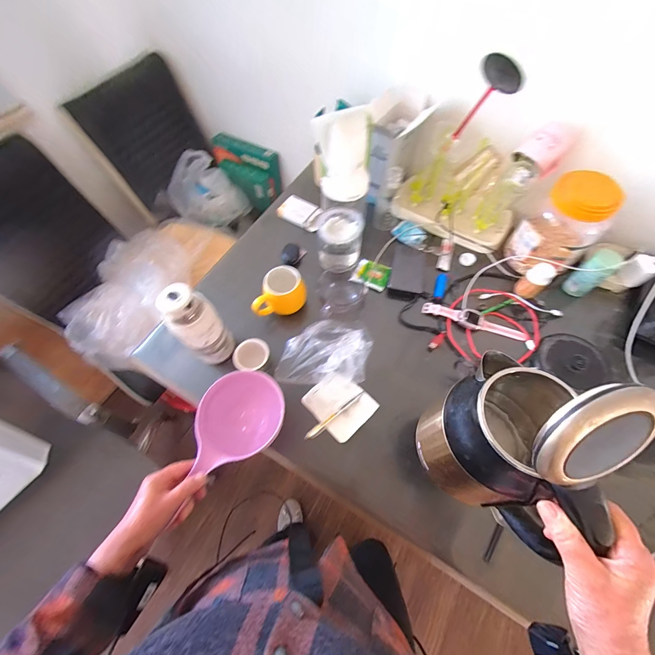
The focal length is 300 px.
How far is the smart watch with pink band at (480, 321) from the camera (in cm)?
69.1
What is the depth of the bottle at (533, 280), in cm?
69.2
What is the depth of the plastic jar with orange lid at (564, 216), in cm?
67.2
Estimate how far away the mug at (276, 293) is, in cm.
70.6
